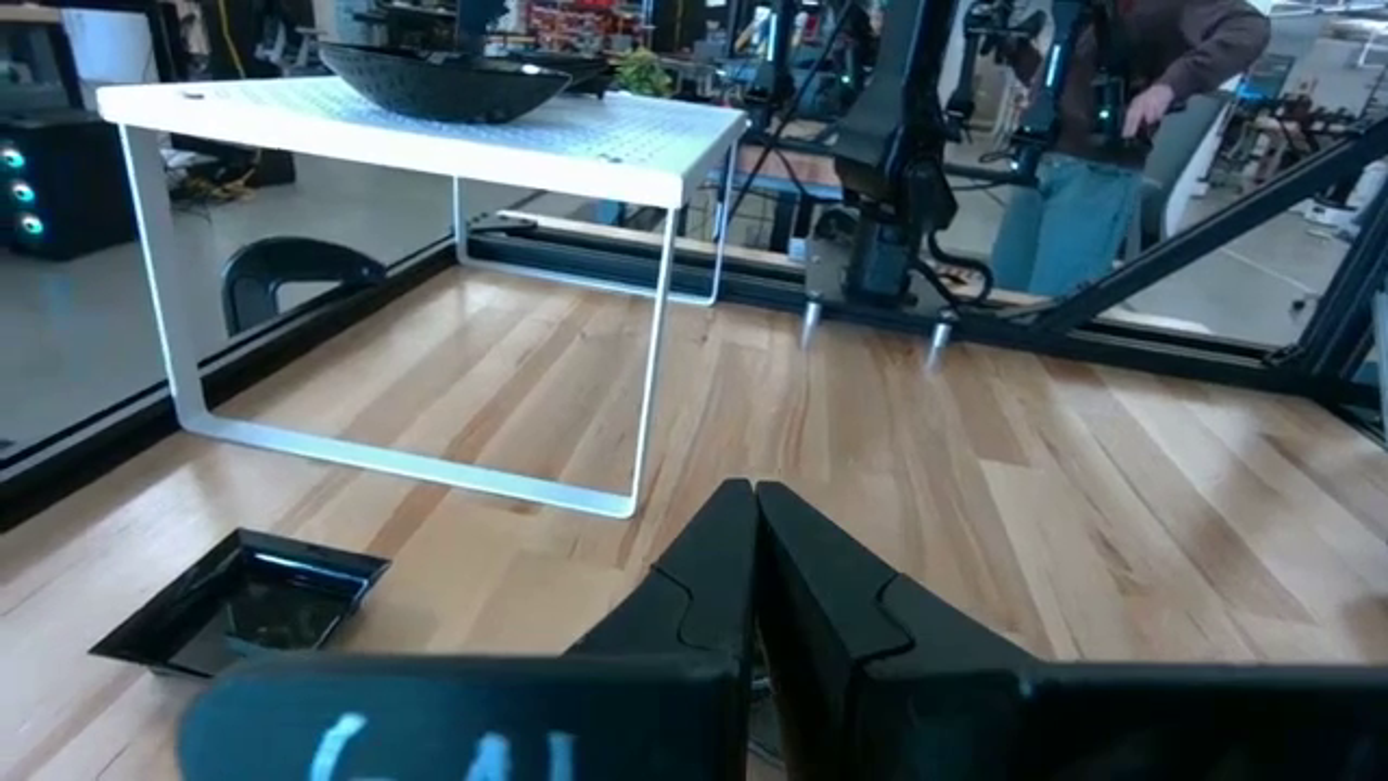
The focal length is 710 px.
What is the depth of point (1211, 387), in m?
0.570
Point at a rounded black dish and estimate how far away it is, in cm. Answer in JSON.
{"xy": [430, 85], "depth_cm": 28.9}
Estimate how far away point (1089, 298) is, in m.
0.579
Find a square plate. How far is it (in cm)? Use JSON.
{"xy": [267, 595], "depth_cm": 24.9}
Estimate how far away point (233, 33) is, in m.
4.227
